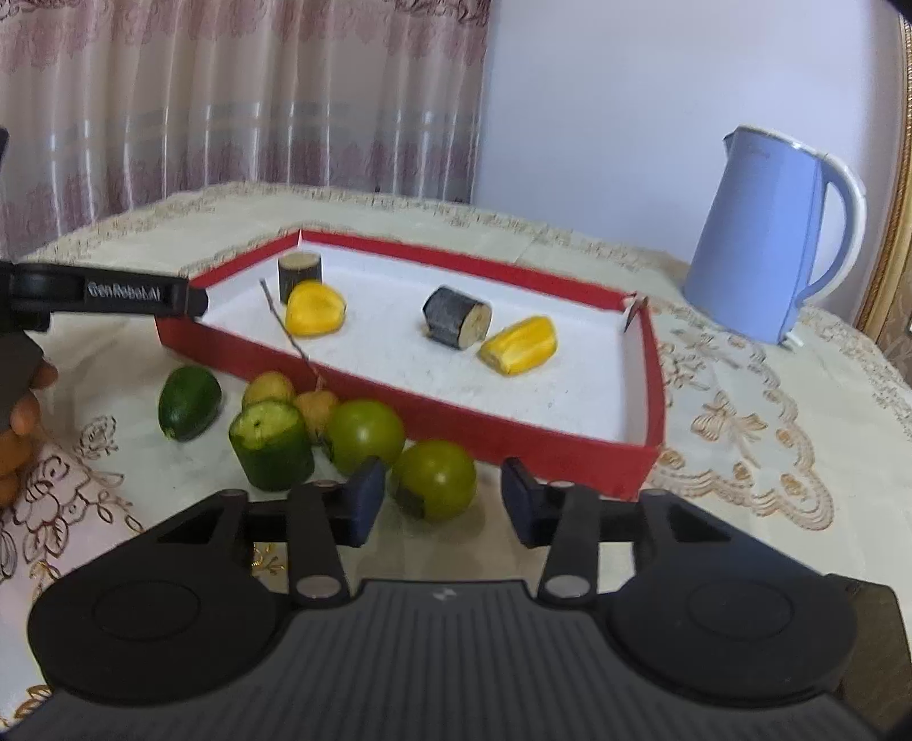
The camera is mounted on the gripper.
If a flashlight at the blue kettle were aimed straight at the yellow fruit @ (527, 343), which way across the photo would its beam point, left or right? Left
Were the two exactly the same model, which would appear bigger in this gripper's view, the green tomato @ (362, 428) or the blue kettle? The green tomato
Suppose you list the objects from nearest to farthest relative to the camera. Is the blue kettle listed earlier than the green tomato @ (362, 428)? No
After trading the spots of the green tomato @ (362, 428) and the blue kettle, which way would the blue kettle have moved in the picture, left or right? Left
Suppose the green tomato @ (362, 428) stays put and the yellow fruit @ (527, 343) is blown away from it. Would the yellow fruit @ (527, 343) drift to the right in the photo? Yes
